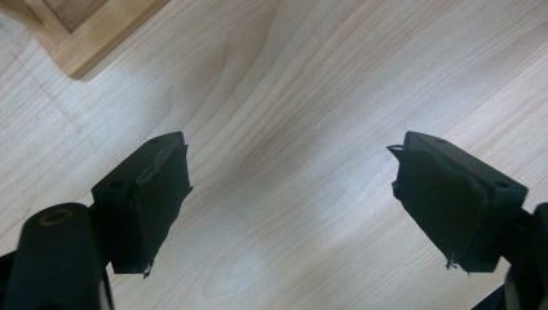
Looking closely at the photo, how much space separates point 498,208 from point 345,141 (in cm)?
12.9

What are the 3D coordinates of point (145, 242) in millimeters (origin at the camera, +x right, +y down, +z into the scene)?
(-34, 24, 75)

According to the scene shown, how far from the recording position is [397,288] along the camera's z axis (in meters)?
0.199

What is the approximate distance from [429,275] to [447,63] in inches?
5.91

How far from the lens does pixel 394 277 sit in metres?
0.199

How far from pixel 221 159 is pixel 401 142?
126 mm

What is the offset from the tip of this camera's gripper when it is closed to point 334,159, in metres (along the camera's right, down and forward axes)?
(0.032, -0.003, 0.084)

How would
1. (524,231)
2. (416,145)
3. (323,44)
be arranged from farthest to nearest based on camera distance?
(323,44) > (416,145) > (524,231)

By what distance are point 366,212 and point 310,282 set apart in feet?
0.210

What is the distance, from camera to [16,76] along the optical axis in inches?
7.76

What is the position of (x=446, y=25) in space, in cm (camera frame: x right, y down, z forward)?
(12.0, -8.9, 19.1)

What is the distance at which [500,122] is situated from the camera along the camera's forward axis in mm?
193

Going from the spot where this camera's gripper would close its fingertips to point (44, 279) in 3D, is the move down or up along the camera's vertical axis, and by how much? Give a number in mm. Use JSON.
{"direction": "down", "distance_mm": 17}

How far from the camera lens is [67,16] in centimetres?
19.2

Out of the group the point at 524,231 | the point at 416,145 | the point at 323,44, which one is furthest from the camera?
the point at 323,44

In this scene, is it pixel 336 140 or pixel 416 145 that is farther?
pixel 336 140

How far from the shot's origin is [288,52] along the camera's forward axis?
19.3 centimetres

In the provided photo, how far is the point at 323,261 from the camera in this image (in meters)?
0.199

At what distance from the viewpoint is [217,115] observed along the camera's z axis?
0.196 m

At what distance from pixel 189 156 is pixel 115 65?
83mm

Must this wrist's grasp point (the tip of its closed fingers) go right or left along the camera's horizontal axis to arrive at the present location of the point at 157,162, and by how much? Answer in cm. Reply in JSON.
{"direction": "left", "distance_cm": 4.6}

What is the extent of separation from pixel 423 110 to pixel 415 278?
0.120 meters

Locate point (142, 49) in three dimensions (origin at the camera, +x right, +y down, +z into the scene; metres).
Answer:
(-0.091, -0.073, 0.195)

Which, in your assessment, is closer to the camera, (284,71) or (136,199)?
(136,199)

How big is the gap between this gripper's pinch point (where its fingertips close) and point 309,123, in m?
0.089

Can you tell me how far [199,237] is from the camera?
0.656 feet

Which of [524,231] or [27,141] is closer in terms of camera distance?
[524,231]
